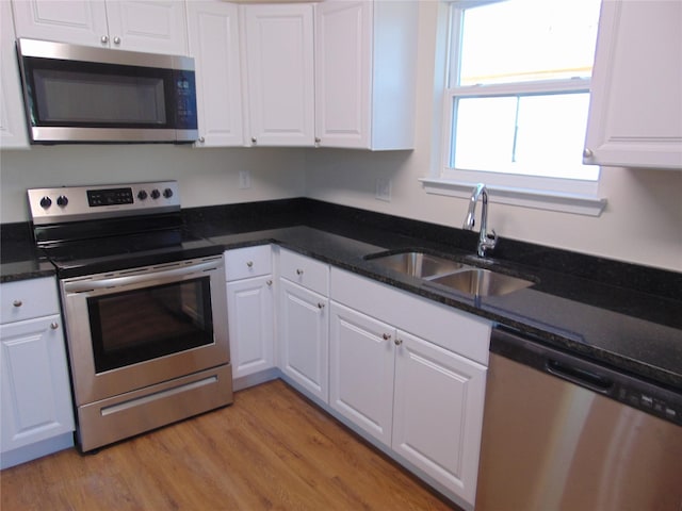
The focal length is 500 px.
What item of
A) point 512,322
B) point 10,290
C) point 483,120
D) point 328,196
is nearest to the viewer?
point 512,322

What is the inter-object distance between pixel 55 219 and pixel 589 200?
2.39m

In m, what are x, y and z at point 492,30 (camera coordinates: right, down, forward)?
(0.69, -1.02, 2.28)

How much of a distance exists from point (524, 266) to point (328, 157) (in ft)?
4.94

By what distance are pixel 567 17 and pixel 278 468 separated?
221cm

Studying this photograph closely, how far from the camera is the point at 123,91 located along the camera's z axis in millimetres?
2285

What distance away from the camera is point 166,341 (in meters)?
2.40

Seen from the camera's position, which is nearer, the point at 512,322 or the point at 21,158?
the point at 512,322

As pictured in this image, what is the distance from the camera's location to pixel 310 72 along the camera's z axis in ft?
8.62

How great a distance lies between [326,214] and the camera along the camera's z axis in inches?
128

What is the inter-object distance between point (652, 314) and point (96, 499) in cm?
216

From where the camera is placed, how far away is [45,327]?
209 centimetres

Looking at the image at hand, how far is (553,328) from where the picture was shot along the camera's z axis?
1.47 metres

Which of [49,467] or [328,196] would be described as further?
[328,196]

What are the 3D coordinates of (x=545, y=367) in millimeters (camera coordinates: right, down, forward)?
(601, 331, 1484)

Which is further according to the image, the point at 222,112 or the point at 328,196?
the point at 328,196

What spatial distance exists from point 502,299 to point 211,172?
6.48 feet

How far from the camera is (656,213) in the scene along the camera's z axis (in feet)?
5.75

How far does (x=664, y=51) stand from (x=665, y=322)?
2.58 ft

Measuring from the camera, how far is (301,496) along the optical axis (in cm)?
205

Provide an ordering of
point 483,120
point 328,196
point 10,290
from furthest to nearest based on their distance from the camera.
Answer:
point 328,196 → point 483,120 → point 10,290

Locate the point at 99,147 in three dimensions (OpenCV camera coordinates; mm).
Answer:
(-1256, -563, 2623)

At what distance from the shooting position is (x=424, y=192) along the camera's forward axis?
101 inches
